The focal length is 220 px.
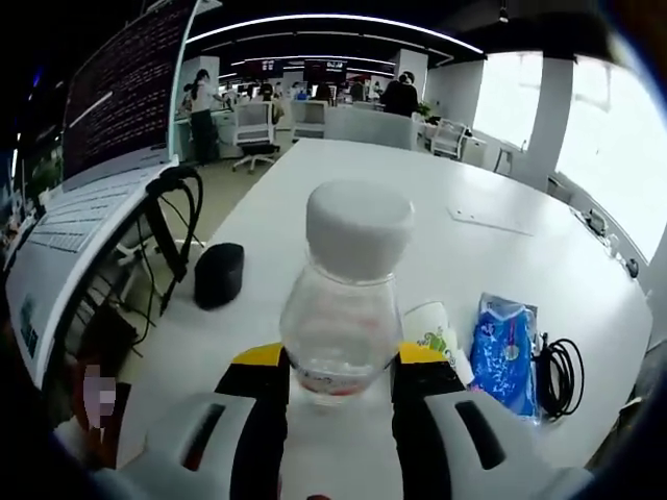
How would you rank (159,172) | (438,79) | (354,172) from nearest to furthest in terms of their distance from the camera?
1. (159,172)
2. (354,172)
3. (438,79)

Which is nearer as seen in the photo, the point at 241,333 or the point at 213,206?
the point at 241,333

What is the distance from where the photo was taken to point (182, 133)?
2.469 metres

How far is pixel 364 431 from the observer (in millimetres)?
135

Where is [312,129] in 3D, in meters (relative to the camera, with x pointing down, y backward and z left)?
(-1.344, -2.224, 0.317)

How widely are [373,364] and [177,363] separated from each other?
0.677ft

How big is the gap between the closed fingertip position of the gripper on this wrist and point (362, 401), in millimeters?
92

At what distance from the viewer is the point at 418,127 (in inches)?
118.43

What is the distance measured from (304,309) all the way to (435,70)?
6.724 metres

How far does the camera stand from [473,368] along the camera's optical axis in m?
0.163

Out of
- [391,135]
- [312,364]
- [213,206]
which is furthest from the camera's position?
[213,206]

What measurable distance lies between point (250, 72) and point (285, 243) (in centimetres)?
348.9

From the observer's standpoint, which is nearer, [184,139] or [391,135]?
[391,135]

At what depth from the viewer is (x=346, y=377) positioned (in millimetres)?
81

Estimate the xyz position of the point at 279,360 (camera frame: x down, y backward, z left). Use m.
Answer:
(0.051, -0.088, 0.027)

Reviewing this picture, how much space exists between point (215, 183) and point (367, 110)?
6.759 ft

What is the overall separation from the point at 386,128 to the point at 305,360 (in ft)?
3.572

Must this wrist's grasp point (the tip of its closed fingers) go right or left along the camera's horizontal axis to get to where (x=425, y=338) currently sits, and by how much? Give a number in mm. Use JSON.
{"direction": "right", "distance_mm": 68}

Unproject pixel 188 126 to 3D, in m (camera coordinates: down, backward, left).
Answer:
(-1.891, -2.415, 2.360)

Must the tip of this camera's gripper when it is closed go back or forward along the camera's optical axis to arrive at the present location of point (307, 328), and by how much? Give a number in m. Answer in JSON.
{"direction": "back", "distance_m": 0.047}

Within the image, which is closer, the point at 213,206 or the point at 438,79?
the point at 213,206

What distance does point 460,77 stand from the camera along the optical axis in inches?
130.22

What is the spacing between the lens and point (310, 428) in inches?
5.30

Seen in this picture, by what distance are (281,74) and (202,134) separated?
144.4 cm

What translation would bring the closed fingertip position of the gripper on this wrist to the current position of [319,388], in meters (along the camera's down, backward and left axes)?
(0.018, 0.032, 0.008)

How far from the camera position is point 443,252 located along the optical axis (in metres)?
0.332

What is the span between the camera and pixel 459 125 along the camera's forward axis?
8.544 feet
